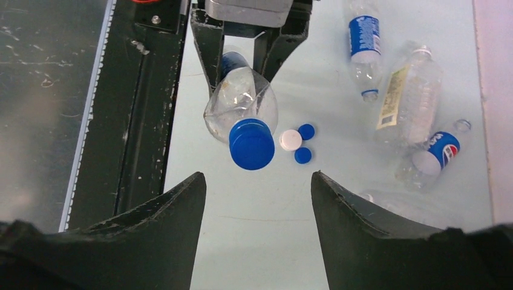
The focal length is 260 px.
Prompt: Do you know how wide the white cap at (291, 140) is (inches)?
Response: 1.7

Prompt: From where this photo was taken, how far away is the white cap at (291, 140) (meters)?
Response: 0.477

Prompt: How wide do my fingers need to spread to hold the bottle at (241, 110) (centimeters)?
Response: 6.1

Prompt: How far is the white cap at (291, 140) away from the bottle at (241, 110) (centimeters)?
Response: 27.8

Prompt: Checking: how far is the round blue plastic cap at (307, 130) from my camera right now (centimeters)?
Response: 48.9

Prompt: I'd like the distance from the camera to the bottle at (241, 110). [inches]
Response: 8.2

